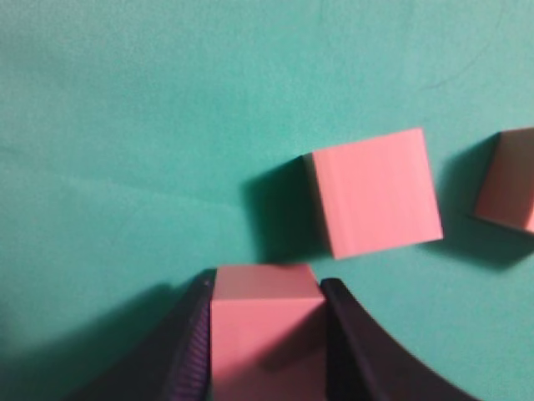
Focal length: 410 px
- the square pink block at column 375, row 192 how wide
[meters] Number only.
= 0.03
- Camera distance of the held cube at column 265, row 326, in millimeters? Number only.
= 102
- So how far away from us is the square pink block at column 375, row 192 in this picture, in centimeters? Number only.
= 11
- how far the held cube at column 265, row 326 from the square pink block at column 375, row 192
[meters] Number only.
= 0.05
